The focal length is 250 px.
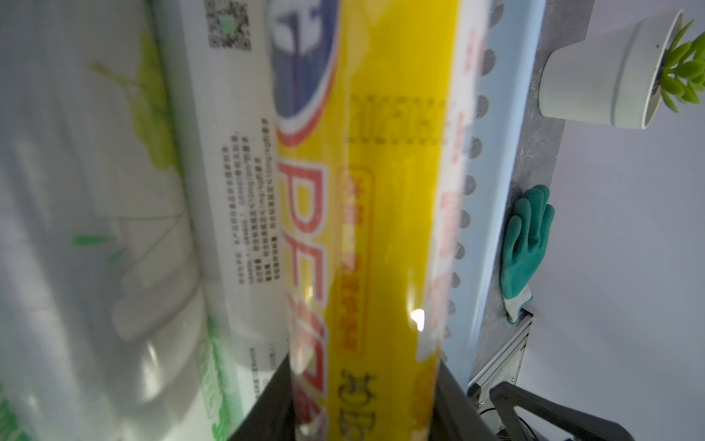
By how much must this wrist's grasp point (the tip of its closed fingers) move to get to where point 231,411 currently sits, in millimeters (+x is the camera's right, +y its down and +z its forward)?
(-50, 23, 5)

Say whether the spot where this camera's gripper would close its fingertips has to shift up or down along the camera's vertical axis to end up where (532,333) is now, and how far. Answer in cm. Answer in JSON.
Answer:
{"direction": "down", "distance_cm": 18.5}

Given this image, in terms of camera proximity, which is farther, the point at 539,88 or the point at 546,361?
the point at 546,361

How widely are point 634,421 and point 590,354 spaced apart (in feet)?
0.361

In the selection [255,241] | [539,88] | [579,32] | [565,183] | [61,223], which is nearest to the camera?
[61,223]

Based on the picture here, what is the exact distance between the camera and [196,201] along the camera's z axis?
0.074 m

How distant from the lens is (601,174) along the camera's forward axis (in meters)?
0.375

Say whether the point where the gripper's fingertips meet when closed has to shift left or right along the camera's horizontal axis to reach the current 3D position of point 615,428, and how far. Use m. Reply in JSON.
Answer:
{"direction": "right", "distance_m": 0.145}

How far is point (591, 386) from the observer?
1.540 ft

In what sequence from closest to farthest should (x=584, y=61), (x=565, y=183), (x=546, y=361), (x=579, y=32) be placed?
1. (x=584, y=61)
2. (x=579, y=32)
3. (x=565, y=183)
4. (x=546, y=361)

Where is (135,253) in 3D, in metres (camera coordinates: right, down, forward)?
(-0.057, 0.009, 0.065)

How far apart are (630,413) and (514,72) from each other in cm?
65.8

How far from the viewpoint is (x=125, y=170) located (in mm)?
60

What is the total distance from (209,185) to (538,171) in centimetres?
40.0

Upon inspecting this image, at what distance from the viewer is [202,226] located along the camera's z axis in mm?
76

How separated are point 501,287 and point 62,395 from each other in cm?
41.9

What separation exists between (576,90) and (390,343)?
1.082 ft

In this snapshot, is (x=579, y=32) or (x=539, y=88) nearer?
(x=539, y=88)

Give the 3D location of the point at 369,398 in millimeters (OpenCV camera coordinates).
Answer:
(3, 36, 53)

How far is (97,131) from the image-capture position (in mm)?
55

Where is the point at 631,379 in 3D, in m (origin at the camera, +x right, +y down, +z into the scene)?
(0.471, 0.259, 0.418)

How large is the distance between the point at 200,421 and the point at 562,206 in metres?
0.534

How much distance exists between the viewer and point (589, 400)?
1.573ft

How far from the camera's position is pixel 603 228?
0.391 metres

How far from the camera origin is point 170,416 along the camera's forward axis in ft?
0.268

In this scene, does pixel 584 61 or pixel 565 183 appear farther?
pixel 565 183

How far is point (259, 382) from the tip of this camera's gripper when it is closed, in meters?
0.038
